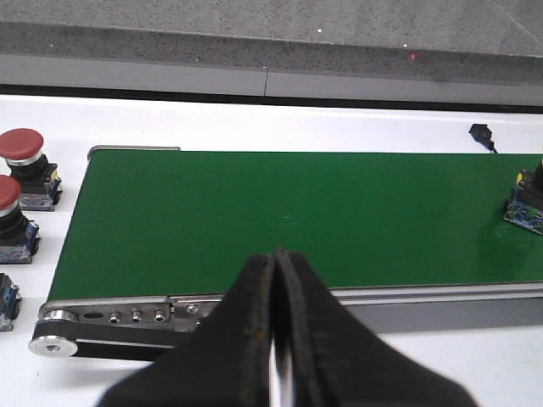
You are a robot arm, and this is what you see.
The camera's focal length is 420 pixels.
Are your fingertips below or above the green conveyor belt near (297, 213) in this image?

below

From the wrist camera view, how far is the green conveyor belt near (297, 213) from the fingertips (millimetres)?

about 233 millimetres

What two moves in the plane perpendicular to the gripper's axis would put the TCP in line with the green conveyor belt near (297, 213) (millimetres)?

right: 24 millimetres; down: 71 millimetres

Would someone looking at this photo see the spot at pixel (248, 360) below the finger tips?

yes

